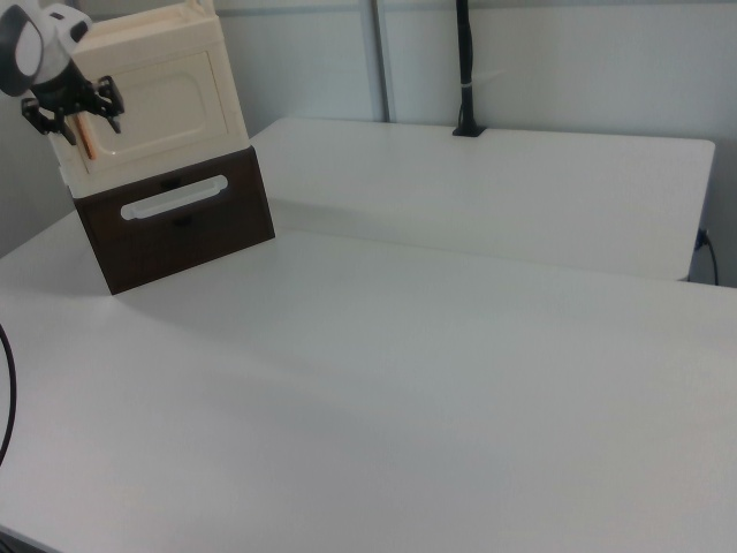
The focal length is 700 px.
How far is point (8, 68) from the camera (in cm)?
84.1
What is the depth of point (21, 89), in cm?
87.4
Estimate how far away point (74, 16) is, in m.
0.988
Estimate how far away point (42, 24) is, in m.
0.929
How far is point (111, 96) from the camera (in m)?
1.076
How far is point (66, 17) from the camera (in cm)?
98.4
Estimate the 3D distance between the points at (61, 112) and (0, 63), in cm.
23.7
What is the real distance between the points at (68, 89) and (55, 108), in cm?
7.0
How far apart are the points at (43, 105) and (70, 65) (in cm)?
9.3
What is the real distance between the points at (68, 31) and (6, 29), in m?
0.144
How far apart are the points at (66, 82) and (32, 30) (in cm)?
13.2
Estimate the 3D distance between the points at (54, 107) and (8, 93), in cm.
20.8
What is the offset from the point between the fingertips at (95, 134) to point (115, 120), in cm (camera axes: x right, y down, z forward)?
4.3, -1.7, -2.5
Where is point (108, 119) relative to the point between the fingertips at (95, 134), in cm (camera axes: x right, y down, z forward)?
3.6, -1.7, -3.5
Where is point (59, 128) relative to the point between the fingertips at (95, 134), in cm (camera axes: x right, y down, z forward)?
-3.7, 0.1, -4.9
